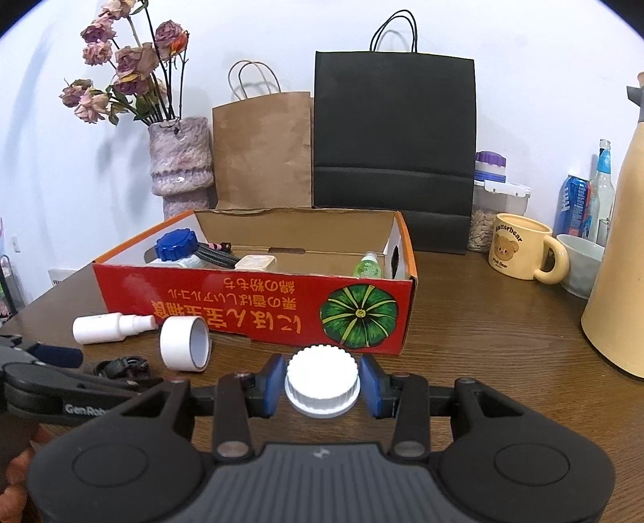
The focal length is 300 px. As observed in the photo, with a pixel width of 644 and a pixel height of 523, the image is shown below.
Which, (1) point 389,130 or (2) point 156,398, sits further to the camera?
(1) point 389,130

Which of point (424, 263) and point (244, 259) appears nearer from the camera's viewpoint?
point (244, 259)

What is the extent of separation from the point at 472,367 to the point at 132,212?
84.0 centimetres

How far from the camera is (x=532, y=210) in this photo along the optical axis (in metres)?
0.515

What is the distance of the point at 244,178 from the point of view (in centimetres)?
54.0

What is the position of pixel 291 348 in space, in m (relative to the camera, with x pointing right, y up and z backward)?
(-0.026, -0.074, -0.247)

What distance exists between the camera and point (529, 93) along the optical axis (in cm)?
42.4

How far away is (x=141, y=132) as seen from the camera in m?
0.612

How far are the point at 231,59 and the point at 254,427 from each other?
0.660 m

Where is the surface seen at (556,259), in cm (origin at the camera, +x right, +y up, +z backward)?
(32.1, 1.2, -31.8)

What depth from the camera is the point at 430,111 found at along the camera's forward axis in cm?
39.5

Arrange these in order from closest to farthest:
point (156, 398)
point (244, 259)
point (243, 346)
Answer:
point (156, 398), point (243, 346), point (244, 259)

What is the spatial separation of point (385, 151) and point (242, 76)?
0.355 m

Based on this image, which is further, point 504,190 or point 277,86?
point 277,86

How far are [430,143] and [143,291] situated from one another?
16.83 inches

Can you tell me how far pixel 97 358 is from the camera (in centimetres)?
22.2

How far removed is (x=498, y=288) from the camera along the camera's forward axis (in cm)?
34.5

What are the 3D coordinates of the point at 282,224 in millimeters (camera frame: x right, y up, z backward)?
(-60, 56, -451)

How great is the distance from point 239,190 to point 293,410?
46.2 centimetres

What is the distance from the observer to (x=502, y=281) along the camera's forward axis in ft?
1.202

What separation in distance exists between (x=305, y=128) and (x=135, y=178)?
48.8 cm

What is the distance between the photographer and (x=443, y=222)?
0.448 meters

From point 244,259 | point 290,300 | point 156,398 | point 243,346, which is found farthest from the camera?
point 244,259
